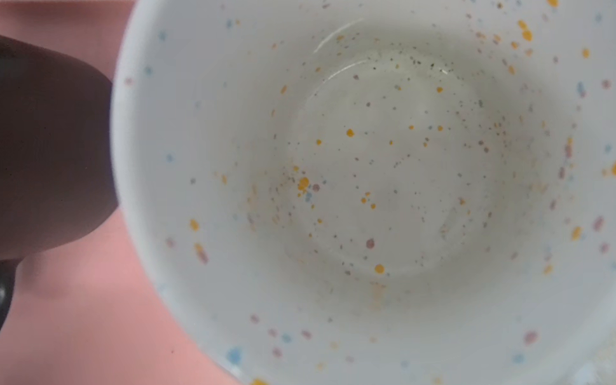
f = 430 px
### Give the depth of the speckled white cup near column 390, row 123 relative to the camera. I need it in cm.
That's 13.7 cm.

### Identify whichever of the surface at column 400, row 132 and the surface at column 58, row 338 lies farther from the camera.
The surface at column 58, row 338, it's more distant.

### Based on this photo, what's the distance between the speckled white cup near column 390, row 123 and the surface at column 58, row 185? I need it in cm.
My estimate is 11.8 cm.

